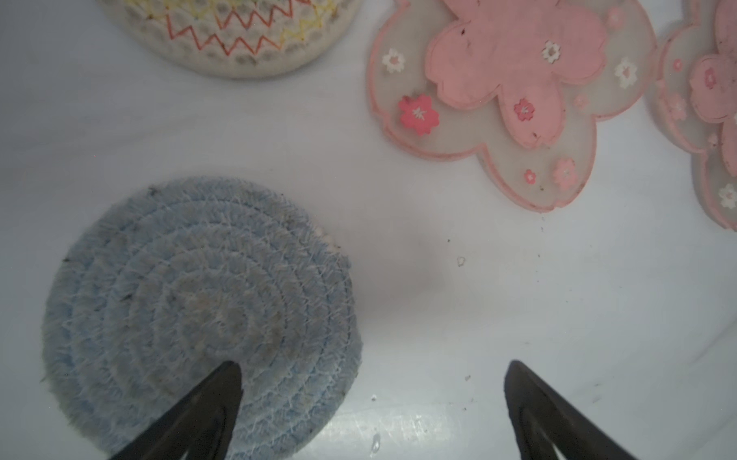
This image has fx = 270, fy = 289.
- Camera distance of the blue-grey knitted round coaster at pixel [198, 315]?
- 10.8 centimetres
- Please tell me whether the point at [582, 456] or the point at [283, 445] is farther from the camera.
- the point at [283, 445]
- Say the depth of the point at [79, 432].
- 10.2 centimetres
- How far back from the lens is the point at [60, 68]?
- 9.5 centimetres
- Could you work out the distance between the blue-grey knitted round coaster at pixel [198, 315] and the point at [146, 65]?
- 8.9 centimetres
- How far off is the point at [146, 65] from whoever took this picture?
- 10.0 centimetres
